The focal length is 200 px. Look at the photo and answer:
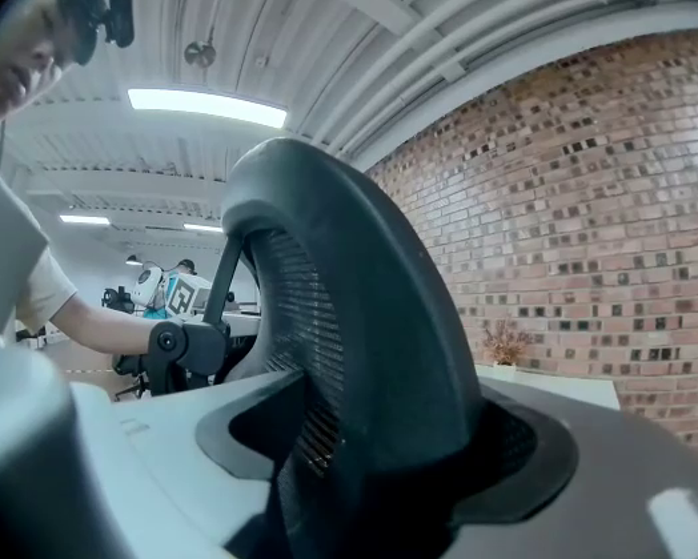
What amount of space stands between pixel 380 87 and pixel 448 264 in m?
1.647

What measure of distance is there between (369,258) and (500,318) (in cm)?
104.7

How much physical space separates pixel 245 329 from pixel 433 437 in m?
0.237

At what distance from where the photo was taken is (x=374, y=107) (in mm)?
1199

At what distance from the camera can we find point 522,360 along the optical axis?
0.687 meters

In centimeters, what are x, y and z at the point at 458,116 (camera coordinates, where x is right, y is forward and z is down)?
(67.7, 96.2, -107.0)

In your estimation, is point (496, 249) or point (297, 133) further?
point (297, 133)

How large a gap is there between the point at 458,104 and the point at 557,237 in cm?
107.7

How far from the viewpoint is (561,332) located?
552 mm

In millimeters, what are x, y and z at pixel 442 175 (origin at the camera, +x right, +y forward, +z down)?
(578, 1093, -666)

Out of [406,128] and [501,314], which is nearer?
[501,314]

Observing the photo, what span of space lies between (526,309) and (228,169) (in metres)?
3.664

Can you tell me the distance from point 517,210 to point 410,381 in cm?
107.9

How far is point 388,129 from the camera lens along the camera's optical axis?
153.1 cm

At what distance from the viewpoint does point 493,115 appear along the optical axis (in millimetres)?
767

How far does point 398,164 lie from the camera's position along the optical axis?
143.6cm

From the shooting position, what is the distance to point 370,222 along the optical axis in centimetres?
6.0

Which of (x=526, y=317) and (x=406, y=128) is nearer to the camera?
(x=526, y=317)

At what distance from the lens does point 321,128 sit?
4.895ft

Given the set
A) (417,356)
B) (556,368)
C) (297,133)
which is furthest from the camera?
(297,133)

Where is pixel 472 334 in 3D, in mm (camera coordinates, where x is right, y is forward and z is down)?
(641, 923, 300)

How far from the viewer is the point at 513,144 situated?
702 mm

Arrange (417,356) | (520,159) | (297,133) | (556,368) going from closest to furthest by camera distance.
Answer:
(417,356), (556,368), (520,159), (297,133)
